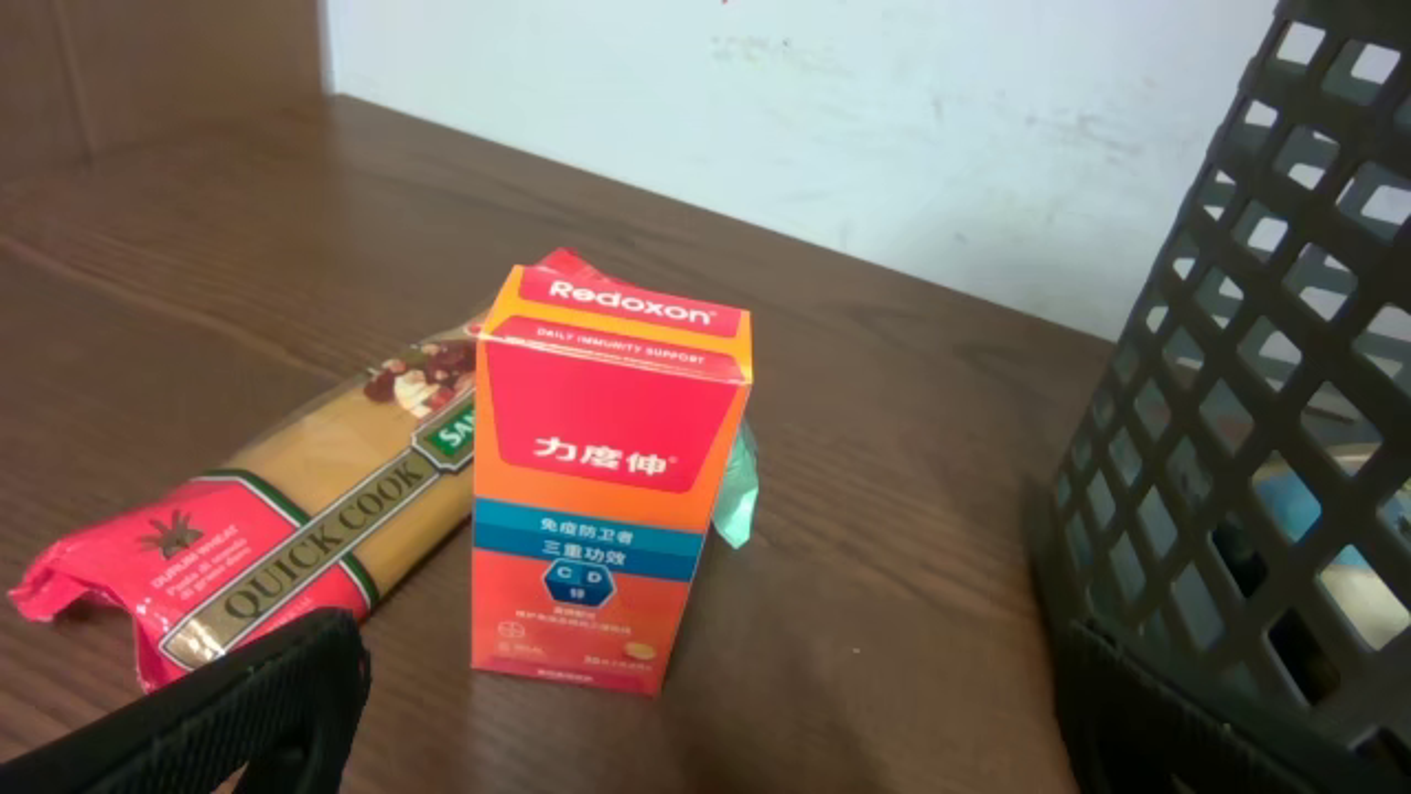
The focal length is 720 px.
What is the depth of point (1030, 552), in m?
0.365
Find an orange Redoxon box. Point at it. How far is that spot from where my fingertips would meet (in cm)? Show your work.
Where the fingertips would meet: at (703, 651), depth ≈ 9.5 cm
Orange Redoxon box: at (614, 376), depth ≈ 17.7 cm
Ahead = object depth - fingertip depth = 17.7 - 9.5 = 8.2 cm
Right of the fingertips ≈ -2.3 cm
Down from the fingertips ≈ -3.9 cm
Straight-line distance = sqrt(ahead^2 + right^2 + down^2) = sqrt(8.2^2 + (-2.3)^2 + (-3.9)^2) = 9.4 cm
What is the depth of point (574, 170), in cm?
64.5
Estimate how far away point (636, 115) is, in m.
0.611
